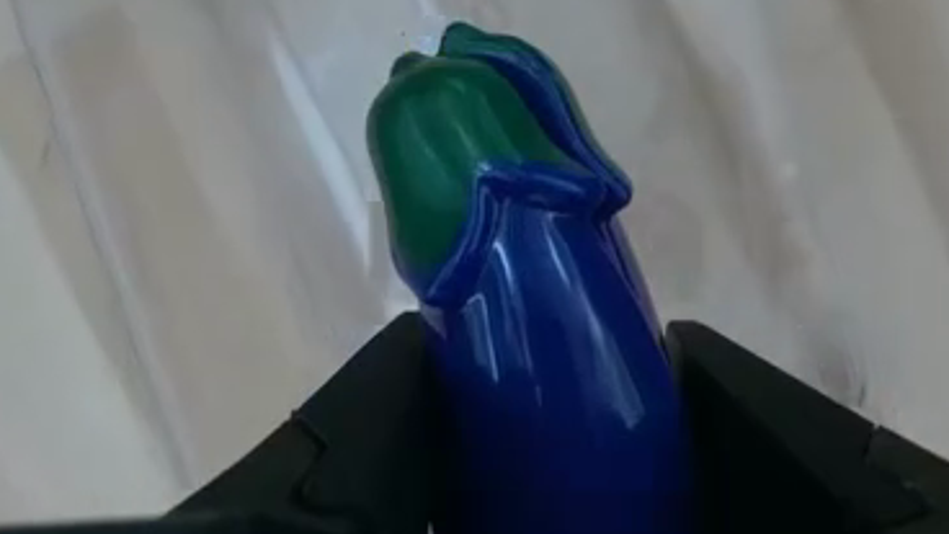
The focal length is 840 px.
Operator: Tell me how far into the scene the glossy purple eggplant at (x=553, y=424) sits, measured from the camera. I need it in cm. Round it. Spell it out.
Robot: nine centimetres
